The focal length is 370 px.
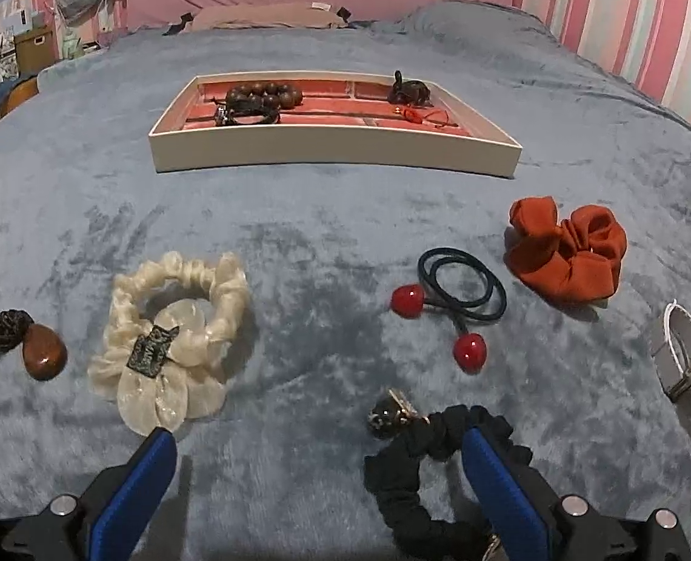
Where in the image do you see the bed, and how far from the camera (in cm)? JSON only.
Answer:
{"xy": [316, 227], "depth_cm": 22.5}

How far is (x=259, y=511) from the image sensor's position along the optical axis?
10.7 centimetres

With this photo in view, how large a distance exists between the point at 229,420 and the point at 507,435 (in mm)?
108

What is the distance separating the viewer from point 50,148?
0.322 m

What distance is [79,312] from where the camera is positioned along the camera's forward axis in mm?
161

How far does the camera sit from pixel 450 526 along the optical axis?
99 millimetres

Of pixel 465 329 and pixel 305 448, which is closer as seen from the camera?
pixel 305 448

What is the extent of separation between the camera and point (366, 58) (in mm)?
738

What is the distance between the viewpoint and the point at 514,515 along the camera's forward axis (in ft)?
0.226

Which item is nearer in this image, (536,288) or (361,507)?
(361,507)

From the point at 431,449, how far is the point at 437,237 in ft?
0.468

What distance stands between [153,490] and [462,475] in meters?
0.110

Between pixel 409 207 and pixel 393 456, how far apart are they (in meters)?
0.183

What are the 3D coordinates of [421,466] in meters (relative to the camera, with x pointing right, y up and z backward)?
(0.030, -0.069, -0.127)

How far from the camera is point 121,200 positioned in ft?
0.782

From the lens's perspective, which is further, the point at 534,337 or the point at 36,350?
the point at 534,337

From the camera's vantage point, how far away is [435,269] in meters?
0.203

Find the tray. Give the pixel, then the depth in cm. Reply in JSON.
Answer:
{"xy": [334, 157], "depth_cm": 29.5}

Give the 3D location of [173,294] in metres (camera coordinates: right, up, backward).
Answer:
(-0.083, -0.005, -0.168)
